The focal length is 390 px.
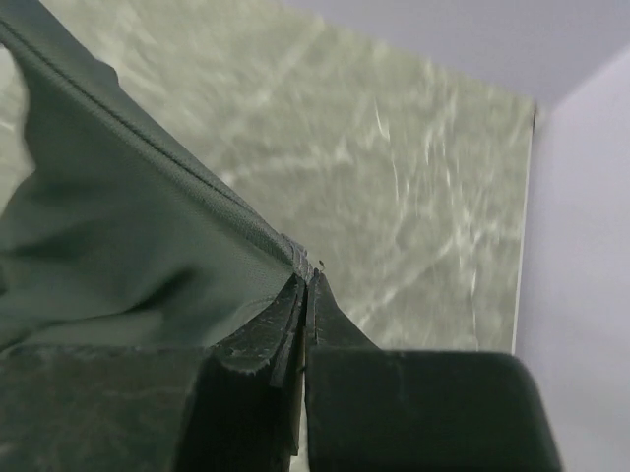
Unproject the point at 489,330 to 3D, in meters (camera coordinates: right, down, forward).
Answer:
(0.193, 0.112, 0.446)

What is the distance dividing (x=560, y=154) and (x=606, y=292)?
0.711ft

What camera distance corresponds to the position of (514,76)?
1.760ft

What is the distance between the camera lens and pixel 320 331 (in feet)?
0.290

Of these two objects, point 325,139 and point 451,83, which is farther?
point 451,83

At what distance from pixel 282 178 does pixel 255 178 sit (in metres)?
0.030

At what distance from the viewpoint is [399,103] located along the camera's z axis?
0.515m

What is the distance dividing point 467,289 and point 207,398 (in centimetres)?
46.0

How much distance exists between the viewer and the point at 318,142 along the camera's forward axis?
47.2cm

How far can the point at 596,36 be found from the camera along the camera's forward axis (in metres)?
0.459

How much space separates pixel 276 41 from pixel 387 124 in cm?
18.1

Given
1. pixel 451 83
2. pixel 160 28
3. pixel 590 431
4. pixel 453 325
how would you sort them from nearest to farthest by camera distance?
pixel 590 431 < pixel 453 325 < pixel 160 28 < pixel 451 83

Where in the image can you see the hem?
(197, 184)

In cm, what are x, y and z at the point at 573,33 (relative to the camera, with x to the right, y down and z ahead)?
(30.3, -24.2, 46.3)

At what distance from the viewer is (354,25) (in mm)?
528

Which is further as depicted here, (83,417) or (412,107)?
(412,107)

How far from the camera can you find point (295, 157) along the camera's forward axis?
459mm

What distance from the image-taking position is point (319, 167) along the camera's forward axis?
1.515ft
